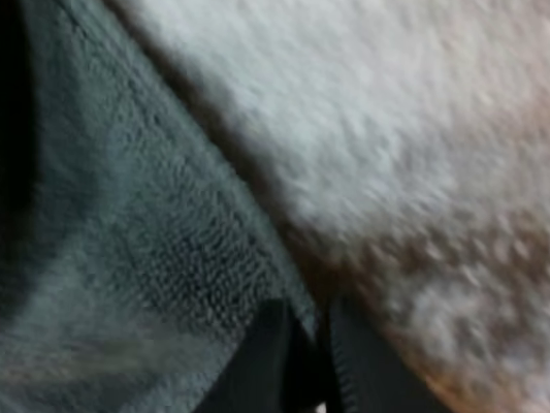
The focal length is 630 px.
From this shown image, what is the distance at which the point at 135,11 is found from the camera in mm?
144

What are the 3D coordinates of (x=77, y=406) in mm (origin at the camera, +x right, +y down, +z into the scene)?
(-47, 48, 153)

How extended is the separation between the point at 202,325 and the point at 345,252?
34mm

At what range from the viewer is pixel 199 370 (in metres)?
0.135

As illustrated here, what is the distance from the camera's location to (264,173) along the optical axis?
13.8cm

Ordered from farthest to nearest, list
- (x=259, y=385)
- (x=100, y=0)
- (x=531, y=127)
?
(x=100, y=0) > (x=531, y=127) > (x=259, y=385)

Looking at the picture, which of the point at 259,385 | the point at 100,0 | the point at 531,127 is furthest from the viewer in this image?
the point at 100,0

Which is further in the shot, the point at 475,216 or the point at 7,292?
the point at 7,292

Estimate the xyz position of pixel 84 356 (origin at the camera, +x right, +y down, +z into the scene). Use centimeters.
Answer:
(-4.5, 3.5, 14.9)

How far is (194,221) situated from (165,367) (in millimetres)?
34

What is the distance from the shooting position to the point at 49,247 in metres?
0.148

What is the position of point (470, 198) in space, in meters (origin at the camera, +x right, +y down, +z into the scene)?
(0.037, -0.001, 0.120)

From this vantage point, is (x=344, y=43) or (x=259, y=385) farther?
(x=344, y=43)

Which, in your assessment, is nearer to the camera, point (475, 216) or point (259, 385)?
point (259, 385)

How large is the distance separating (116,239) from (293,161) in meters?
0.043

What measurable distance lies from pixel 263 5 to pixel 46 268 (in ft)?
0.257

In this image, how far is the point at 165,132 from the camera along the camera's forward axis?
0.129 m

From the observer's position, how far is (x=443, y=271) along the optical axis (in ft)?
0.412

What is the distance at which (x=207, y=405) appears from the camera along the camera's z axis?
0.241 feet

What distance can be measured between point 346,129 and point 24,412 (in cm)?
10.9

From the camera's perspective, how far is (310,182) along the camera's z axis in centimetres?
13.4

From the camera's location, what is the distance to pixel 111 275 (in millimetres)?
142

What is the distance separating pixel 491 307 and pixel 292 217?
44 mm
